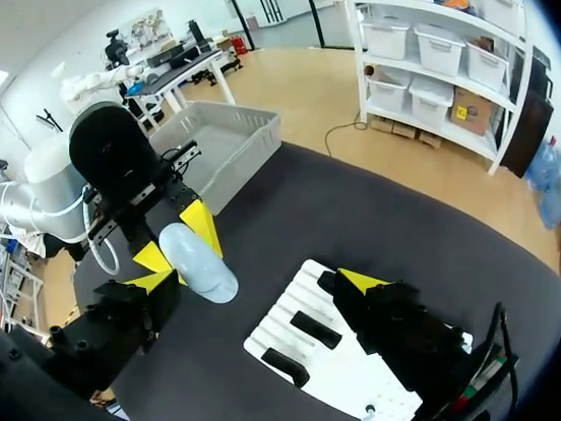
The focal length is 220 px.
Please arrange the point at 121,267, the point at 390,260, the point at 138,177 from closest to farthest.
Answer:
1. the point at 138,177
2. the point at 390,260
3. the point at 121,267

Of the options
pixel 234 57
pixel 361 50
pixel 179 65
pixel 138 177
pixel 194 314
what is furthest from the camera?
pixel 234 57

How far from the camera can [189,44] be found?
8.317ft

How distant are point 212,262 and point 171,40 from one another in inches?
185.06

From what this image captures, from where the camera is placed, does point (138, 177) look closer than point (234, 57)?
Yes

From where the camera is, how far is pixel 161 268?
12.4 centimetres

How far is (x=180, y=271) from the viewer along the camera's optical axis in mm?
107

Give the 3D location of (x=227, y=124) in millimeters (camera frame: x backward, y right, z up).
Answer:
(-524, -139, 227)

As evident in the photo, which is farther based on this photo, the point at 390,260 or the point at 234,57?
the point at 234,57

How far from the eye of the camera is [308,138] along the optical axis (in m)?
1.591

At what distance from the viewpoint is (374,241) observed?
11.62 inches

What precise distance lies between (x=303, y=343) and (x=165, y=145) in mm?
592

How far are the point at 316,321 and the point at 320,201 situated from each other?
19.3 cm

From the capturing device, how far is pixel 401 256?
0.887 ft

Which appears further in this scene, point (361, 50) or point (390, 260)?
point (361, 50)

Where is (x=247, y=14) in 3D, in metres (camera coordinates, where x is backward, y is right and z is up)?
(-2.697, -0.523, 3.601)

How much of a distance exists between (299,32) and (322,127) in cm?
253.7

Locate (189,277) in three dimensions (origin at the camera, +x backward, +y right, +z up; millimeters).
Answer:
(-106, -49, -37)

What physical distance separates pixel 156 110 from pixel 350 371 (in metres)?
3.119

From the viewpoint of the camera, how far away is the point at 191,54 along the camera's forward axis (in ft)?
4.523

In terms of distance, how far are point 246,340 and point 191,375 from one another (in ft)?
0.378

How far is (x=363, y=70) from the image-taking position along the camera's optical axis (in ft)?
3.695

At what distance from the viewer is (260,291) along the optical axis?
0.976 feet
